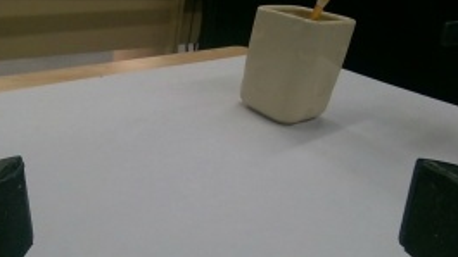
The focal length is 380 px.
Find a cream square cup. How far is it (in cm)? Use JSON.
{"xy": [299, 45], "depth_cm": 35.9}
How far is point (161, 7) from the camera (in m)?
1.809
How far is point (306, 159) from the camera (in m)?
0.347
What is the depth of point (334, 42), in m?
0.367
